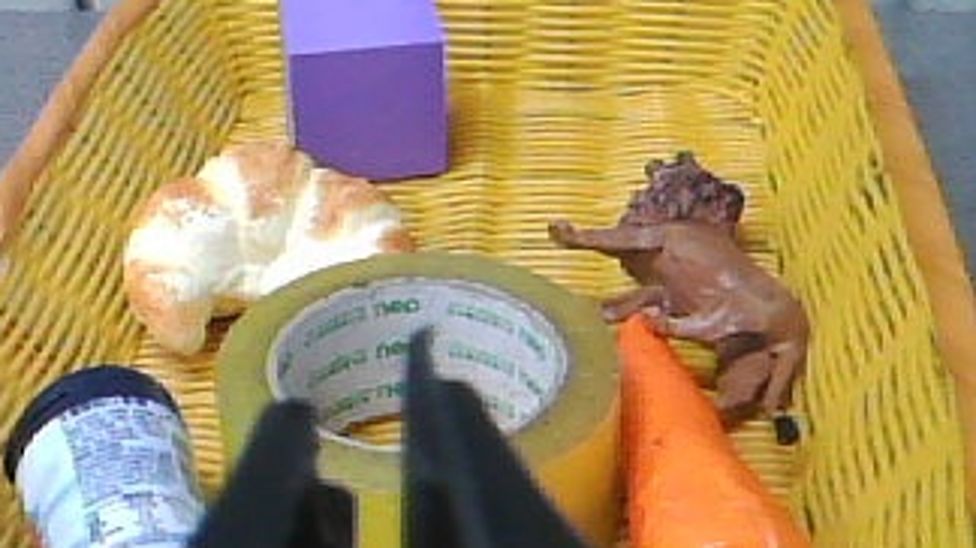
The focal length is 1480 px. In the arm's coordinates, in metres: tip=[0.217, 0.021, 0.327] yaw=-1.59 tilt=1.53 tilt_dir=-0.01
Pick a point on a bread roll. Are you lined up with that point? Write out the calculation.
Bread roll: pixel (245, 233)
Spot straight below the gripper: (380, 504)
Offset right in the image ≈ -0.054 m
Offset up in the image ≈ 0.345 m
Image right, in the arm's axes = (cos(yaw), sin(yaw)) = (cos(-1.59), sin(-1.59)) = (-0.019, -1.000)
Image up, in the arm's axes = (-sin(yaw), cos(yaw)) = (1.000, -0.019)
Move = offset right × image right + offset up × image up = -0.054 × (-0.019, -1.000) + 0.345 × (1.000, -0.019) = (0.346, 0.047) m
Target = tip + move = (0.217, 0.021) + (0.346, 0.047) = (0.563, 0.068) m
Length of the move = √(0.346² + 0.047²) = 0.349 m
Lined up (within 0.02 m)? 0.349 ≥ 0.02, so no
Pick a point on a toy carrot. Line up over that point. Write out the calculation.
Toy carrot: pixel (712, 495)
Spot straight below the gripper: (380, 504)
Offset right in the image ≈ 0.070 m
Offset up in the image ≈ 0.199 m
Image right, in the arm's axes = (cos(yaw), sin(yaw)) = (cos(-1.59), sin(-1.59)) = (-0.019, -1.000)
Image up, in the arm's axes = (-sin(yaw), cos(yaw)) = (1.000, -0.019)
Move = offset right × image right + offset up × image up = 0.070 × (-0.019, -1.000) + 0.199 × (1.000, -0.019) = (0.198, -0.074) m
Target = tip + move = (0.217, 0.021) + (0.198, -0.074) = (0.415, -0.053) m
Length of the move = √(0.198² + (-0.074)²) = 0.211 m
Lined up to begin with (within 0.02 m)? 0.211 ≥ 0.02, so no
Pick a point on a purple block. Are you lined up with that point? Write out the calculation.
Purple block: pixel (359, 70)
Spot straight below the gripper: (380, 504)
Offset right in the image ≈ -0.012 m
Offset up in the image ≈ 0.418 m
Image right, in the arm's axes = (cos(yaw), sin(yaw)) = (cos(-1.59), sin(-1.59)) = (-0.019, -1.000)
Image up, in the arm's axes = (-sin(yaw), cos(yaw)) = (1.000, -0.019)
Move = offset right × image right + offset up × image up = -0.012 × (-0.019, -1.000) + 0.418 × (1.000, -0.019) = (0.418, 0.004) m
Target = tip + move = (0.217, 0.021) + (0.418, 0.004) = (0.635, 0.025) m
Length of the move = √(0.418² + 0.004²) = 0.418 m
Lined up (within 0.02 m)? 0.418 ≥ 0.02, so no
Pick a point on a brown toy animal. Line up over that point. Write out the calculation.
Brown toy animal: pixel (700, 266)
Spot straight below the gripper: (380, 504)
Offset right in the image ≈ 0.093 m
Offset up in the image ≈ 0.321 m
Image right, in the arm's axes = (cos(yaw), sin(yaw)) = (cos(-1.59), sin(-1.59)) = (-0.019, -1.000)
Image up, in the arm's axes = (-sin(yaw), cos(yaw)) = (1.000, -0.019)
Move = offset right × image right + offset up × image up = 0.093 × (-0.019, -1.000) + 0.321 × (1.000, -0.019) = (0.319, -0.099) m
Target = tip + move = (0.217, 0.021) + (0.319, -0.099) = (0.536, -0.078) m
Length of the move = √(0.319² + (-0.099)²) = 0.334 m
Lined up to begin with (within 0.02 m)? 0.334 ≥ 0.02, so no
